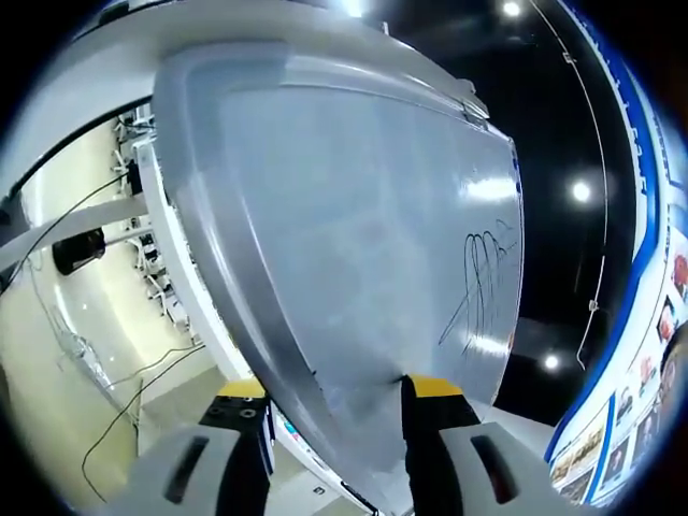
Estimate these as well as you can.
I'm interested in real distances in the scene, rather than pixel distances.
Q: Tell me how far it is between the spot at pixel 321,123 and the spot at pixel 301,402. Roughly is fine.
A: 10 cm.
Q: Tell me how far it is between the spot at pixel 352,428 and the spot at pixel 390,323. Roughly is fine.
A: 6 cm.
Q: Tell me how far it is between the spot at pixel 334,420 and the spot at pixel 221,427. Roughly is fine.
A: 5 cm.
